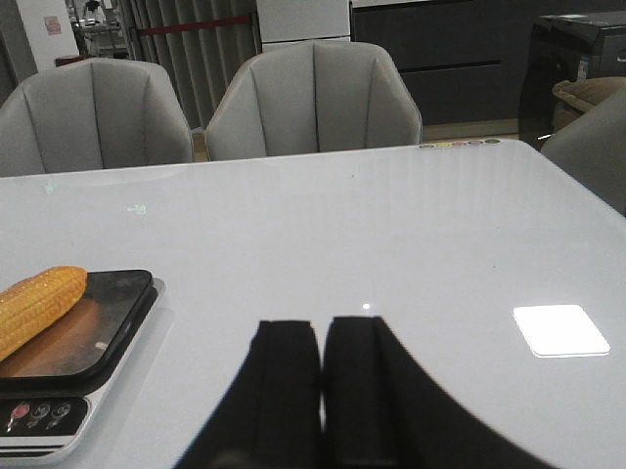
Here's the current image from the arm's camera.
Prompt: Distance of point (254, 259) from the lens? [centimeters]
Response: 54.8

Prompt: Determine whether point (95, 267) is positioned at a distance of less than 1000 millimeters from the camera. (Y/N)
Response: Y

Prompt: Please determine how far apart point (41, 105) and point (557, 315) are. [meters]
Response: 1.188

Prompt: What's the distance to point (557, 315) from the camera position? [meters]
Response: 0.414

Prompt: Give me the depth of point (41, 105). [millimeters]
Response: 1160

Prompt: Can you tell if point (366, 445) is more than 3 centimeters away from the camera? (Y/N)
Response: Y

